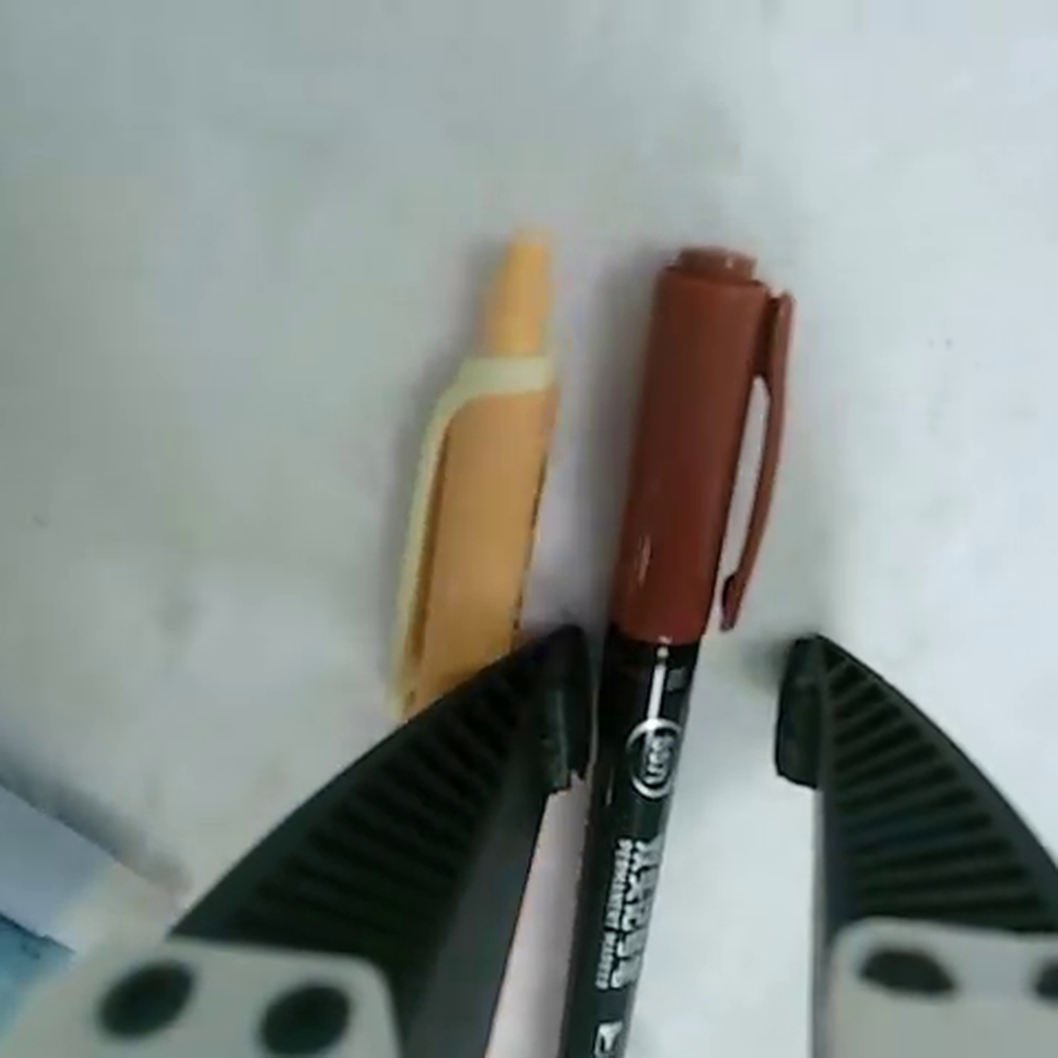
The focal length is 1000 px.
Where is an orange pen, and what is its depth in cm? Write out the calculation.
Position in the image: (479, 497)
Edges: (418, 466), (542, 487)
Size in pixels = √((542 - 418)² + (487 - 466)²) = 126 px
Physical size ≈ 1.7 cm
Depth = focal length × physical size / size in pixels = 1000 × 1.7 / 126 = 13.5 cm
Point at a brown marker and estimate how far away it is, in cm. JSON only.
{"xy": [693, 474], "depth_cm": 12.6}
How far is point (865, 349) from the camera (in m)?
0.130
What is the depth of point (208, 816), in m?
0.156
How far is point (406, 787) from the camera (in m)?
0.106
